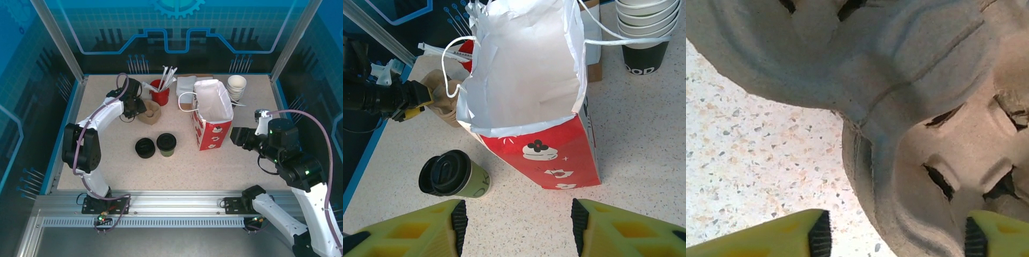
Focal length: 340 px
distance camera the pulp carrier at (1022, 129)
Answer in millimeters. Tell me briefly.
That's 158 millimeters.

Is the pulp carrier at (1022, 129) to the gripper's left or to its right? Tell me briefly.
Right, judging by the image.

